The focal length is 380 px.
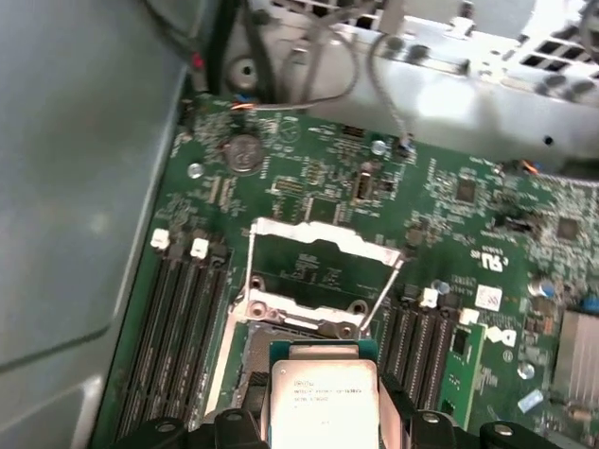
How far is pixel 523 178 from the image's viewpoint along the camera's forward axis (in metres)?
0.205

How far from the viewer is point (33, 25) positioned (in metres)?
0.101

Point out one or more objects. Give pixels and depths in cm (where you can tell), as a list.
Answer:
- green circuit board [488,215]: 20.3 cm
- cpu cover [318,233]

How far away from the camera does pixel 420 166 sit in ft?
0.675

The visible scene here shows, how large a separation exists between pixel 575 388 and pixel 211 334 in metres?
0.185

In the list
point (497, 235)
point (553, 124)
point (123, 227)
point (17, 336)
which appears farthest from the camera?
point (553, 124)

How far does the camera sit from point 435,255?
0.658 ft

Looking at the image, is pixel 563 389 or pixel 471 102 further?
pixel 471 102

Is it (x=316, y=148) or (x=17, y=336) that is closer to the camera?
(x=17, y=336)

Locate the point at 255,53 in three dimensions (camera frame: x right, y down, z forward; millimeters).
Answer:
(-26, -103, 224)

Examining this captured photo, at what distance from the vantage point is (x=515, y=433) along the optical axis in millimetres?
98

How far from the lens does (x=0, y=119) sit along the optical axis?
0.097 m

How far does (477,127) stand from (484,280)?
92 mm

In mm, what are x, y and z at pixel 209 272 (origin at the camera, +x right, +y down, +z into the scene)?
(-47, 25, 196)

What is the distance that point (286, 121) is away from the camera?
8.19 inches

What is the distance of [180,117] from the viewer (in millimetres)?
203

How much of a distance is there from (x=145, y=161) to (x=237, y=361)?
11.2cm

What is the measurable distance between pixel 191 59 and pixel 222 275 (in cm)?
10.7
